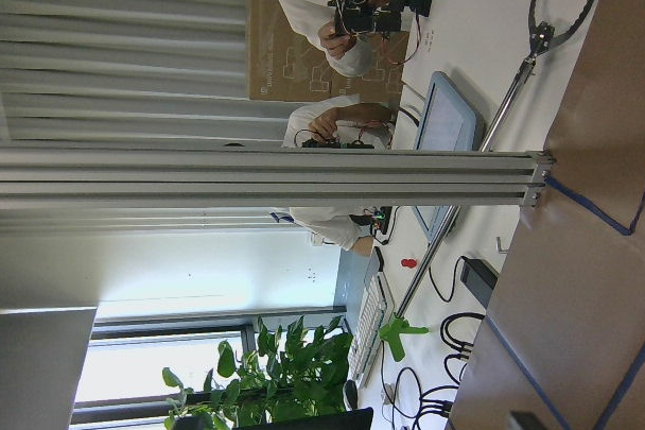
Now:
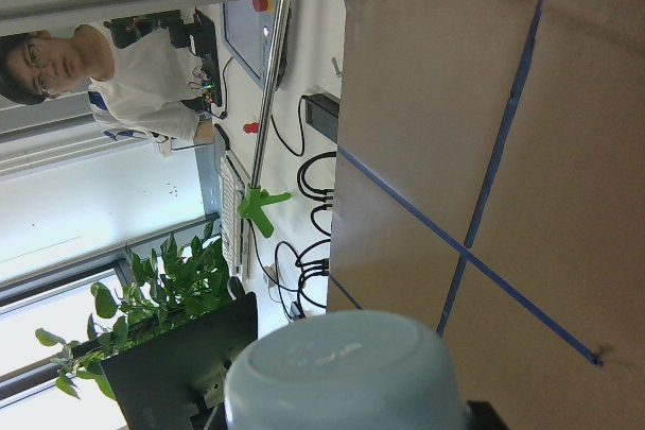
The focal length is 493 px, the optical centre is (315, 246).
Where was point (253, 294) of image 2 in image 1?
[371, 410]
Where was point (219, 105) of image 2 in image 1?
[383, 233]
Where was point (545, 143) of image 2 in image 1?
out of view
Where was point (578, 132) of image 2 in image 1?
out of view
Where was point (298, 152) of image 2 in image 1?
[445, 297]
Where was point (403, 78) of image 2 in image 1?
[557, 286]
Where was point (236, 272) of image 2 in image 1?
[355, 377]
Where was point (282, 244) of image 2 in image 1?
[408, 370]
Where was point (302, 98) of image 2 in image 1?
[462, 258]
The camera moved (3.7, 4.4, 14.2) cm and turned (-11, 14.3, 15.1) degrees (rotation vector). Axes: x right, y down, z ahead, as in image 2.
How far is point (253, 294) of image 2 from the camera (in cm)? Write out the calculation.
Match in image 1: (371, 410)
Lens distortion: small
Corrected for the turn = (371, 410) rotated by (11, -14.3, -15.1) degrees = (276, 307)
Disparity in x = 276 - 253 = 23 px
Pixels from centre = 276 - 315 = -39 px
Depth = (focal length · move right - pixels from centre · move ahead) / disparity = (493 · 3.7 - (-39) · 14.2) / 23 = (1824.1 - (-553.8)) / 23 = 2377.9 / 23 = 103.4 cm
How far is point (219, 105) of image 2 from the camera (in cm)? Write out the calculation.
Match in image 1: (383, 233)
Lens distortion: small
Corrected for the turn = (383, 233) rotated by (11, -14.3, -15.1) degrees = (242, 136)
Disparity in y = 136 - 105 = 31 px
Pixels from centre = 136 - 246 = -110 px
Depth = (focal length · move down - pixels from centre · move ahead) / disparity = (493 · 4.4 - (-110) · 14.2) / 31 = (2169.2 - (-1562)) / 31 = 3731.2 / 31 = 120.4 cm
